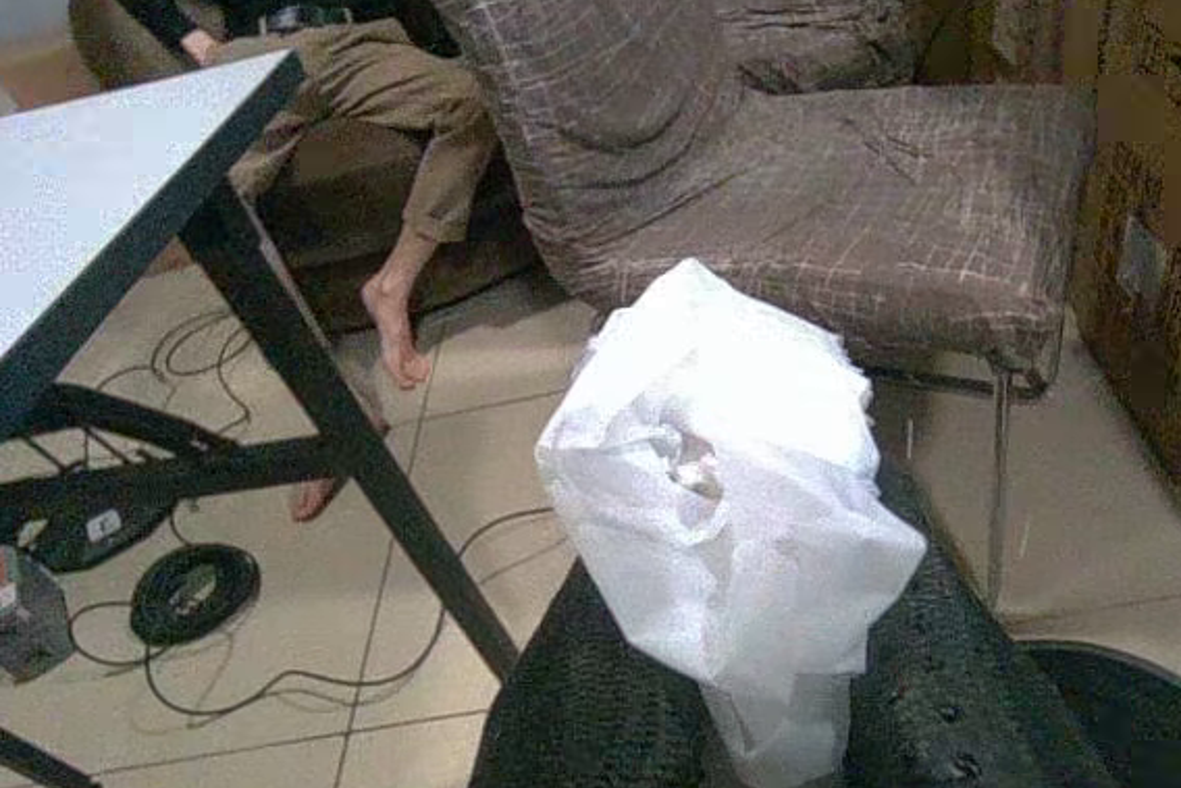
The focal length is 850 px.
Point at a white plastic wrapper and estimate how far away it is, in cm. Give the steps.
Pixel: (710, 456)
Edges: (634, 306), (848, 694)
Apparent size = √((848 − 634)² + (694 − 306)²) = 443 px
Actual size ≈ 3.8 cm
Depth = focal length × actual size ÷ apparent size = 850 × 3.8 ÷ 443 = 7.3 cm
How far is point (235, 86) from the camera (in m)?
0.417
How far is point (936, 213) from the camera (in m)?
0.700
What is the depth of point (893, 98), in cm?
86.1
